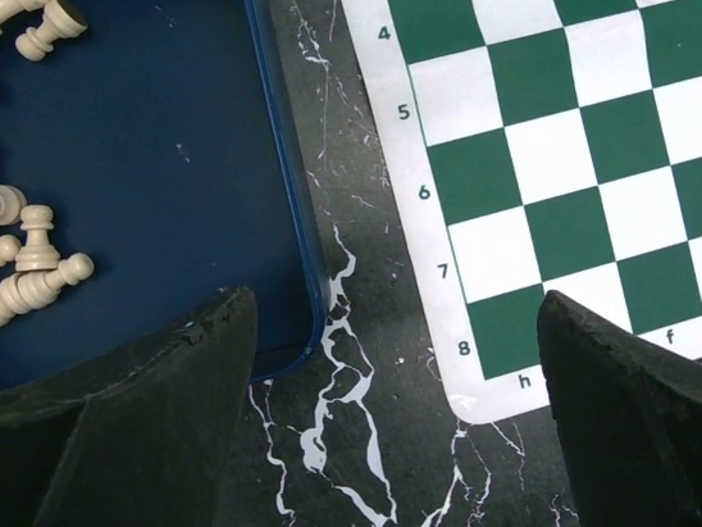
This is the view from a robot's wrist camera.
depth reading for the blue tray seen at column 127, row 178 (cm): 24.2
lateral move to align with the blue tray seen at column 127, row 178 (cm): left: 11.9
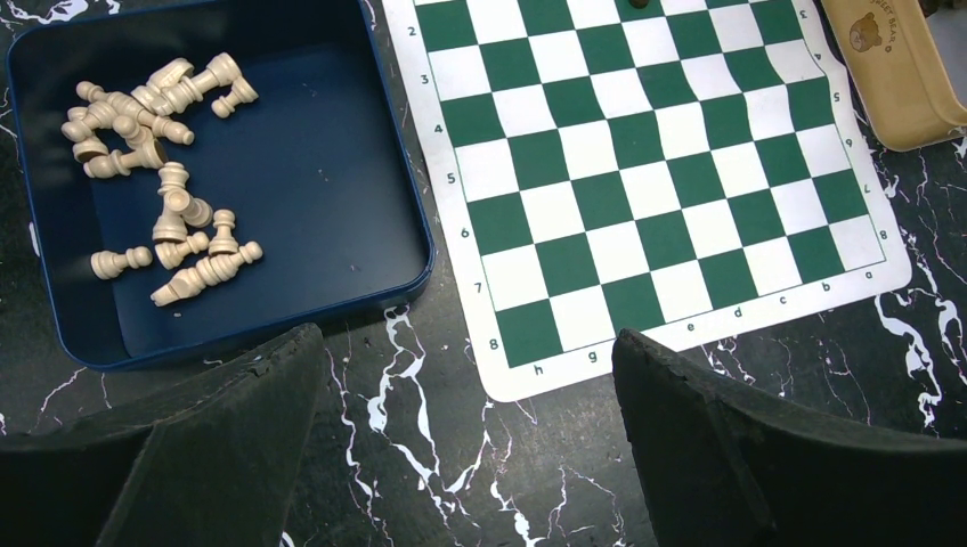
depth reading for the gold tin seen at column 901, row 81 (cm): 35.1
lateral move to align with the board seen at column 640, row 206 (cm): right: 11.7
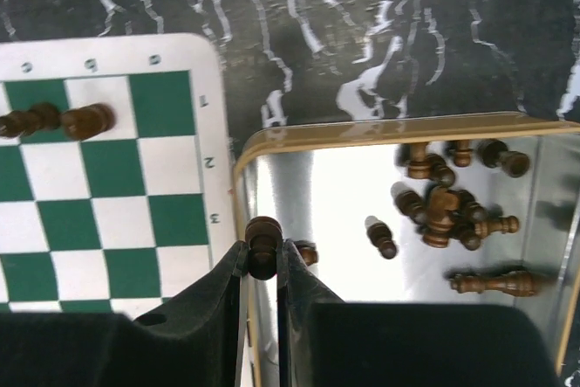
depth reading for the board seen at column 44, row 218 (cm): 24.8
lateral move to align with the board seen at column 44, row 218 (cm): left: 14.9
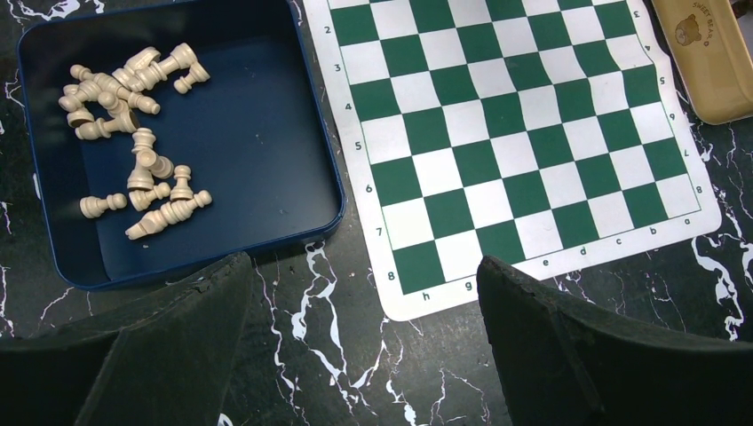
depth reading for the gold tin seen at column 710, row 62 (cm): 34.9
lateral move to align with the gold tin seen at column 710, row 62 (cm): right: 31.6
